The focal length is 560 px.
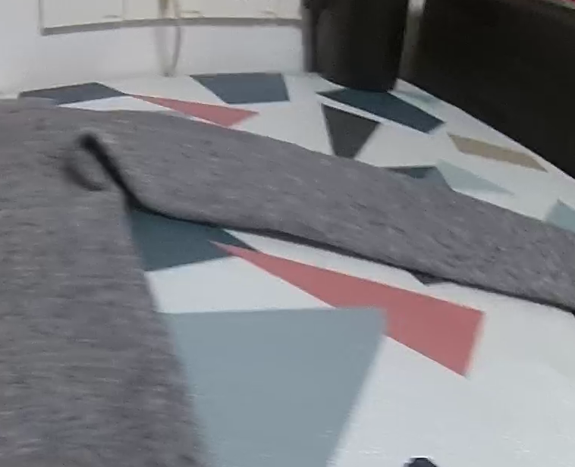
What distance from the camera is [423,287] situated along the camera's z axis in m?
0.27

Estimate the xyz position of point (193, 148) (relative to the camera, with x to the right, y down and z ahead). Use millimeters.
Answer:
(-61, -57, 371)

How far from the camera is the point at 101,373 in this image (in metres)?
0.19

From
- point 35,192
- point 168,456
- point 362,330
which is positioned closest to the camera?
point 168,456

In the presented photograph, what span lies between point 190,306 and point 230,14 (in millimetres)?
443

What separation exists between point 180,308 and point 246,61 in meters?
0.45

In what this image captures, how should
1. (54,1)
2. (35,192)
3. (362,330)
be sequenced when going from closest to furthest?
(362,330) < (35,192) < (54,1)

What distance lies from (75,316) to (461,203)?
243mm

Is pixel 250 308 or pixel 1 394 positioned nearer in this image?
pixel 1 394

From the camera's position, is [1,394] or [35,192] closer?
[1,394]

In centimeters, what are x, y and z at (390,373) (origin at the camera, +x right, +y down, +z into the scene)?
(4.0, 5.3, 21.3)

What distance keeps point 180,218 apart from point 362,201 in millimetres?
106

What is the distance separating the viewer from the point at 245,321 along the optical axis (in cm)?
23.2

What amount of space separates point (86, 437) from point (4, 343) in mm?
61

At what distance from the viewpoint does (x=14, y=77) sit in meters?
0.52

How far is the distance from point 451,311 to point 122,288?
149 mm

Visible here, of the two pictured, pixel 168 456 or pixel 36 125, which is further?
pixel 36 125

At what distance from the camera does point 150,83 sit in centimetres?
55.3

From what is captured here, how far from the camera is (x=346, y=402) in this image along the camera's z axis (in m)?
0.20

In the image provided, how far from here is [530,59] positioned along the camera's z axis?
1.647 feet

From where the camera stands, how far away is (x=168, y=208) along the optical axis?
29.9 cm

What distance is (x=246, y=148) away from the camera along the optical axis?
1.239 feet

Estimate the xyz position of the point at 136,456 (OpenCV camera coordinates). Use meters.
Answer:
(-0.046, 0.067, 0.158)
